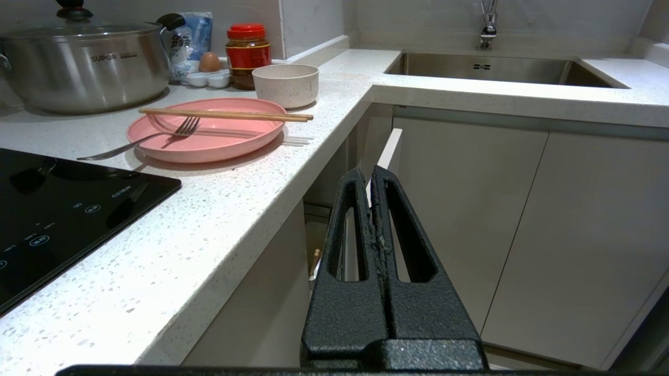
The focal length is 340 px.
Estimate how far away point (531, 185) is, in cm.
74.2
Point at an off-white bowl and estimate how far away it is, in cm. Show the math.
Location: (284, 81)
Edge pixels: (255, 86), (318, 86)
Span in pixels = 318 - 255 = 63 px
Actual span ≈ 10.7 cm
Depth = focal length × actual span / span in pixels = 340 × 10.7 / 63 = 57.7 cm
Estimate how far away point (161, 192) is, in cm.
33.9
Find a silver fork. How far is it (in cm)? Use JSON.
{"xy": [186, 129], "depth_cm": 47.4}
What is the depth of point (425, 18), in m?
1.171
